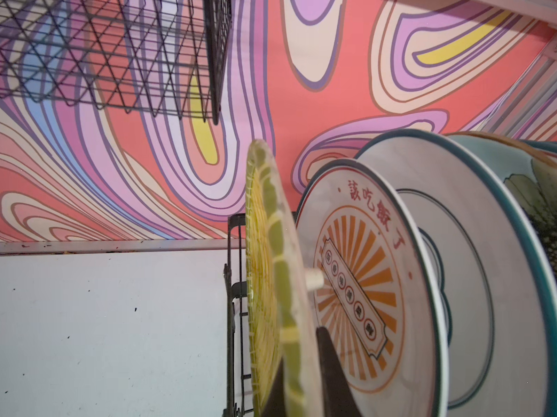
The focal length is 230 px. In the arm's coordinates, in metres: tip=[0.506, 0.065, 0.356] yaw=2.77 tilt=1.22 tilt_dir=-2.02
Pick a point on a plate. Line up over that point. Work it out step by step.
Plate: at (378, 303)
Where the gripper would land: (263, 414)
Error right in the picture ≈ 0.039 m
Error up in the picture ≈ 0.027 m
Picture right, in the arm's axes = (cos(yaw), sin(yaw)) = (cos(2.77), sin(2.77)) = (-0.932, 0.363)
Picture up, in the arm's axes = (-sin(yaw), cos(yaw)) = (-0.363, -0.932)
Move = error right · picture right + error up · picture up = 0.039 · (-0.932, 0.363) + 0.027 · (-0.363, -0.932) = (-0.046, -0.011) m
Goal = tip + move = (0.506, 0.065) + (-0.046, -0.011) = (0.460, 0.054) m
Length of the move = √((-0.046)² + (-0.011)²) = 0.047 m
Lined up already (within 0.02 m)? 0.047 ≥ 0.02, so no
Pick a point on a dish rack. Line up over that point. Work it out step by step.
Dish rack: at (132, 55)
Where the gripper would land: (263, 414)
Error right in the picture ≈ -0.208 m
Error up in the picture ≈ 0.276 m
Picture right, in the arm's axes = (cos(yaw), sin(yaw)) = (cos(2.77), sin(2.77)) = (-0.932, 0.363)
Picture up, in the arm's axes = (-sin(yaw), cos(yaw)) = (-0.363, -0.932)
Move = error right · picture right + error up · picture up = -0.208 · (-0.932, 0.363) + 0.276 · (-0.363, -0.932) = (0.094, -0.333) m
Goal = tip + move = (0.506, 0.065) + (0.094, -0.333) = (0.600, -0.268) m
Length of the move = √(0.094² + (-0.333)²) = 0.346 m
Lined up already (within 0.02 m)? 0.346 ≥ 0.02, so no
